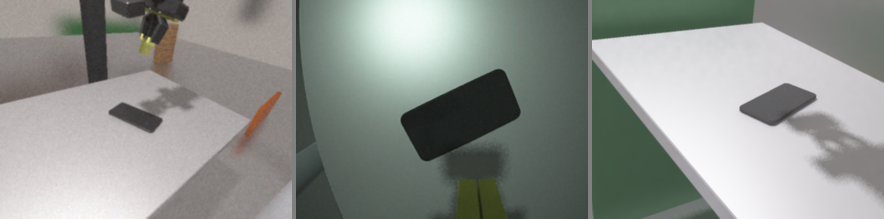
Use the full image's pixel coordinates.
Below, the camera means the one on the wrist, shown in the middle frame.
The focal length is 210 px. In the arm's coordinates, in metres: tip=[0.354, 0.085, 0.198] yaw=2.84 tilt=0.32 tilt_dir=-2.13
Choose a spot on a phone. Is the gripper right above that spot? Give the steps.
Phone: at (460, 115)
Going straight down, the gripper lands at: (448, 114)
Offset right in the image ≈ 0.018 m
Offset up in the image ≈ -0.003 m
Image right, in the arm's axes = (cos(yaw), sin(yaw)) = (cos(2.84), sin(2.84)) = (-0.955, 0.297)
Image up, in the arm's axes = (-sin(yaw), cos(yaw)) = (-0.297, -0.955)
Move = offset right × image right + offset up × image up = 0.018 × (-0.955, 0.297) + (-0.003) × (-0.297, -0.955) = (-0.016, 0.008) m
Goal = tip + move = (0.354, 0.085) + (-0.016, 0.008) = (0.338, 0.093) m
Distance to move = √((-0.016)² + 0.008²) = 0.018 m
Lined up (within 0.02 m)? 0.018 < 0.02, so yes
